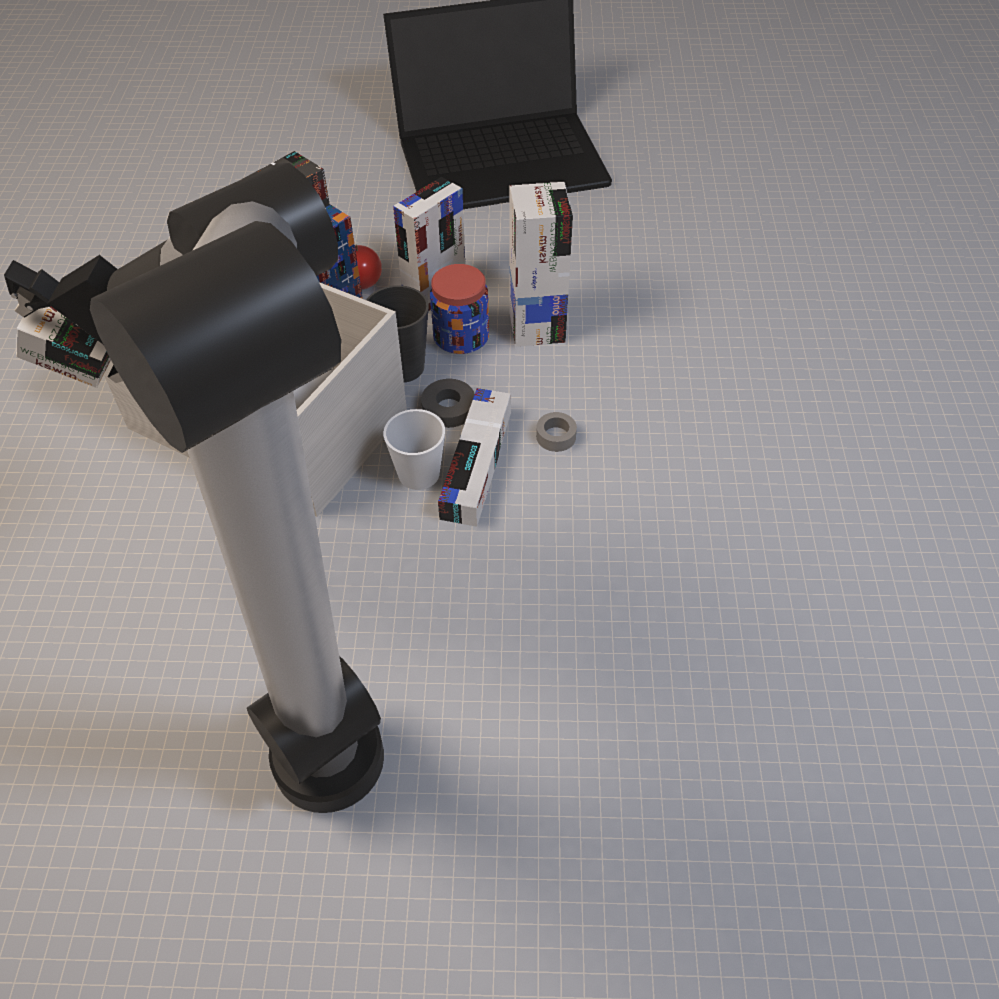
1. camera to the point at 956,55 distance pls
Give it in cm.
approximately 186 centimeters
2. camera to the box at pixel 475,458 distance pls
Give it in cm.
approximately 121 centimeters
3. camera to the cup at pixel 416,439 distance pls
Give it in cm.
approximately 124 centimeters
4. camera to the point at 518,144 distance pls
Give it in cm.
approximately 167 centimeters
5. camera to the jar at pixel 459,308 distance pls
Give it in cm.
approximately 131 centimeters
6. camera to the point at 769,318 distance pls
Give it in cm.
approximately 142 centimeters
7. Estimate depth: the point at 223,335. Give it in cm.
approximately 47 centimeters
